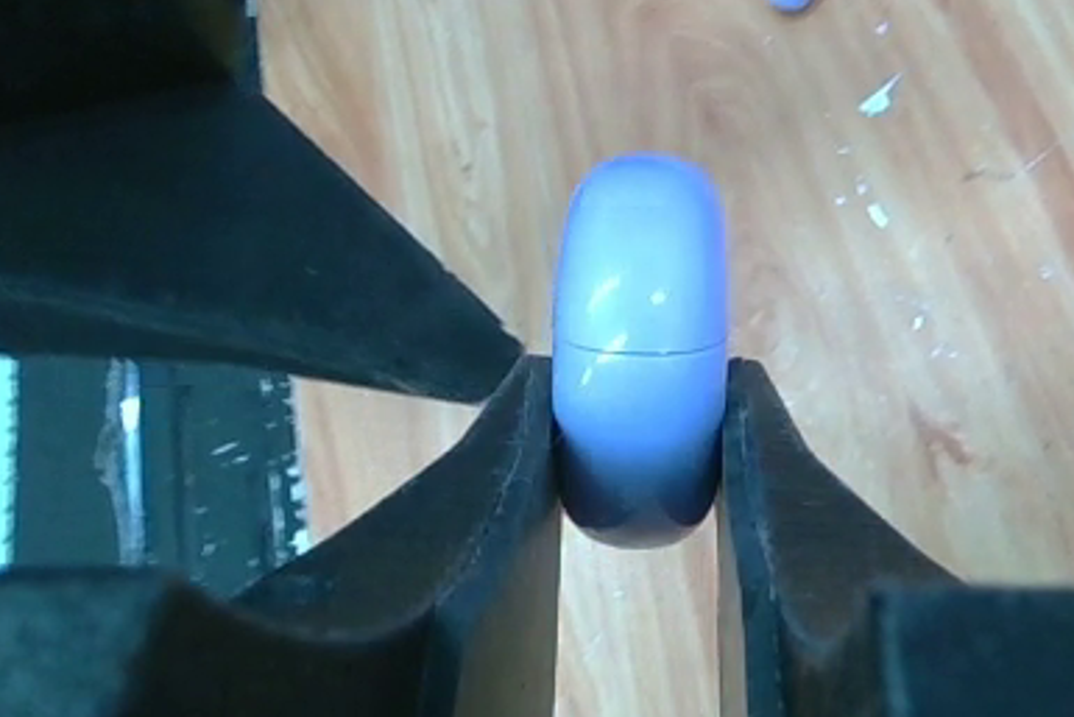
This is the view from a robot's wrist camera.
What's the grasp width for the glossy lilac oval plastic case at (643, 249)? 2 centimetres
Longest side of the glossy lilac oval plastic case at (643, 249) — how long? 4 centimetres
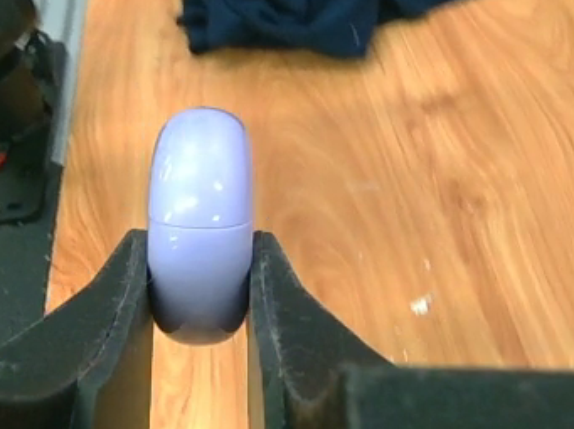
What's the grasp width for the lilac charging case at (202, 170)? 2 centimetres
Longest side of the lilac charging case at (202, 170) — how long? 4 centimetres
